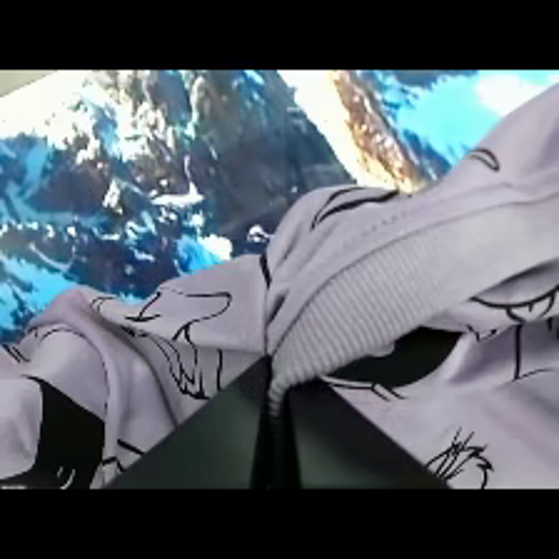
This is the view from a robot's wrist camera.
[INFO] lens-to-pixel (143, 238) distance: 285 millimeters
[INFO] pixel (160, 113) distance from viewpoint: 273 millimeters
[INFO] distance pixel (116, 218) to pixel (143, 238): 16 millimeters
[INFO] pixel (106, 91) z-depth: 272 millimeters
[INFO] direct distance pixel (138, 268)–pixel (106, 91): 83 millimeters
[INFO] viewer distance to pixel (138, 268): 288 millimeters
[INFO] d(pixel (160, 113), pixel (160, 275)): 75 millimeters
